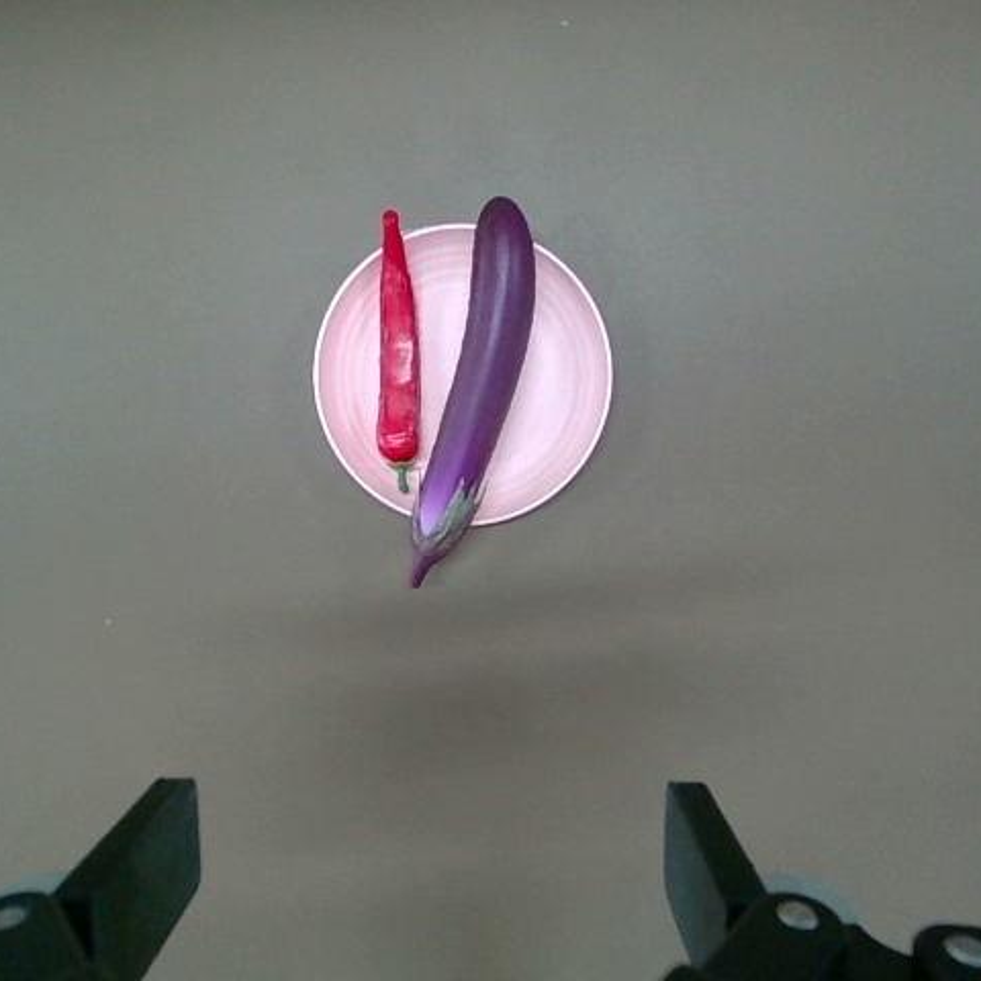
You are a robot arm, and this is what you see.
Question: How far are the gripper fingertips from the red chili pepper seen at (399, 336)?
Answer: 15.4 in.

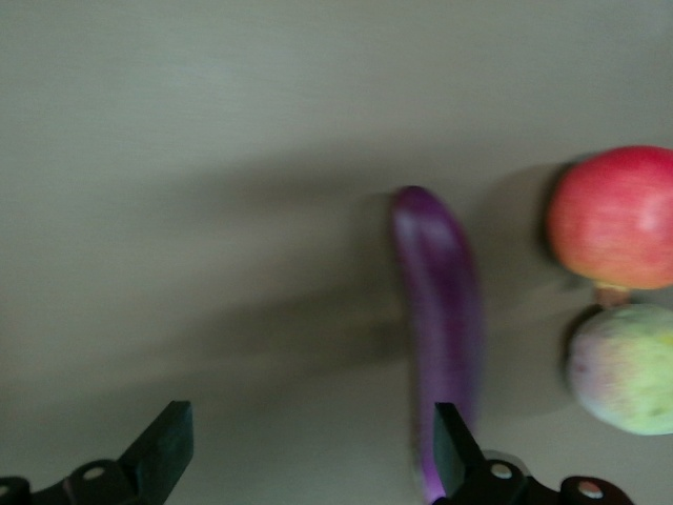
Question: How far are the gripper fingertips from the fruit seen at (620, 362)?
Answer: 7.9 in.

